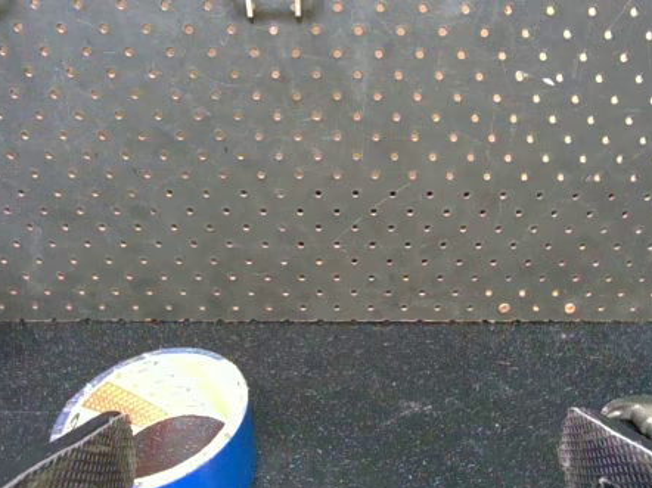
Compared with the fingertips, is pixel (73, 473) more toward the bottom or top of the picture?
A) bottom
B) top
A
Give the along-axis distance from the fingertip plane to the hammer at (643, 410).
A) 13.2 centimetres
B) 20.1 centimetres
A
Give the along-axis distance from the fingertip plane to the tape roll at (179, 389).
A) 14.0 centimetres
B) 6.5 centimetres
A
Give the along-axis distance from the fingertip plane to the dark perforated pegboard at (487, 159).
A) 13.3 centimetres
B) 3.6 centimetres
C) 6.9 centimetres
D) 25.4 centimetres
D
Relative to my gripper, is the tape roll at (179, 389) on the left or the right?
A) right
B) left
B
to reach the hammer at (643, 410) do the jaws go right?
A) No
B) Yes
B
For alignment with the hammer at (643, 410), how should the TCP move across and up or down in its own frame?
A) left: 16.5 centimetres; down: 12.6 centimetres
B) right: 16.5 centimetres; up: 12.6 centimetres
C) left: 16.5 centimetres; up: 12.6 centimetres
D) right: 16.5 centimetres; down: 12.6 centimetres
D
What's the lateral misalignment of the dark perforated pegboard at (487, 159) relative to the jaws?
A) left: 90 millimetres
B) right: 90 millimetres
B
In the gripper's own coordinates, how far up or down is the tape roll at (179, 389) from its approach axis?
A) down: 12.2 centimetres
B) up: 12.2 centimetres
A
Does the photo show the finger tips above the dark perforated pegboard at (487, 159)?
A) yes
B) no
B
